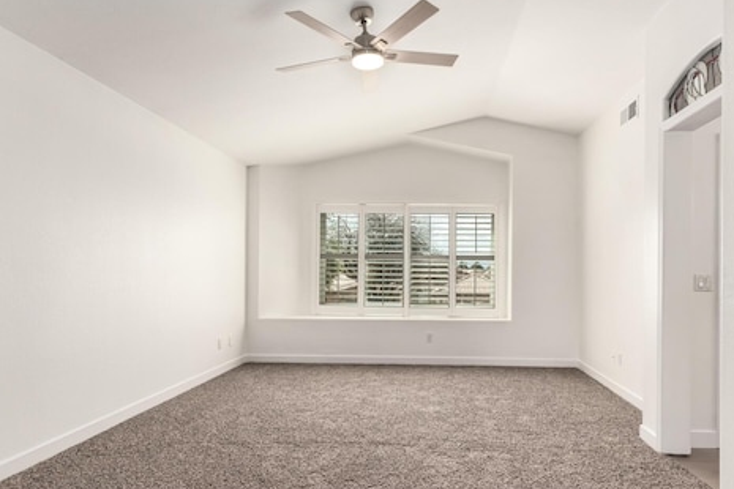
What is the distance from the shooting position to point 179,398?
454cm

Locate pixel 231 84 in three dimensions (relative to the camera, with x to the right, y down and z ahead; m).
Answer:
(-0.99, -1.18, 3.96)

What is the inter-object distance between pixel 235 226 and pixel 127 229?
2032 mm

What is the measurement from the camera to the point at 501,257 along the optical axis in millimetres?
6400

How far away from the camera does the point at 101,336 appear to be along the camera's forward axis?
12.1 ft

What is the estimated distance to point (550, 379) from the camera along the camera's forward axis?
5.03 metres

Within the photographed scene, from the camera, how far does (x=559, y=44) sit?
380cm

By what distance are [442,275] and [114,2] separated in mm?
4630

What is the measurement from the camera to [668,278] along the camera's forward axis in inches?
115

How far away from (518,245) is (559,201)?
2.30ft

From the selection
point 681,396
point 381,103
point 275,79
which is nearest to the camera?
point 681,396

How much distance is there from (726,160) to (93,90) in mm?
3716

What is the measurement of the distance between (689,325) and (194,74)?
364cm

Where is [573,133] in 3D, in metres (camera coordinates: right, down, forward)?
(2.38, -1.28, 5.71)

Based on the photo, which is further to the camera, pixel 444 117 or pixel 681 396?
pixel 444 117

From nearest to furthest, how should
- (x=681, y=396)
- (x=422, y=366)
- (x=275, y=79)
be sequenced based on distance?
(x=681, y=396) < (x=275, y=79) < (x=422, y=366)

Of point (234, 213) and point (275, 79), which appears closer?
point (275, 79)

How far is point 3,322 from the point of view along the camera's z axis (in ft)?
9.49

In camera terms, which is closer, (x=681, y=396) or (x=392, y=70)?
(x=681, y=396)

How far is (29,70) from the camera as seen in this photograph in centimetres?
311

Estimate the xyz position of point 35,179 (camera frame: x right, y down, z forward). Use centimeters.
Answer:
(-188, -37, 315)

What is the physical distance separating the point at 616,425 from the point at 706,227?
1520 millimetres

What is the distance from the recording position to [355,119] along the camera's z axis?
5.24m
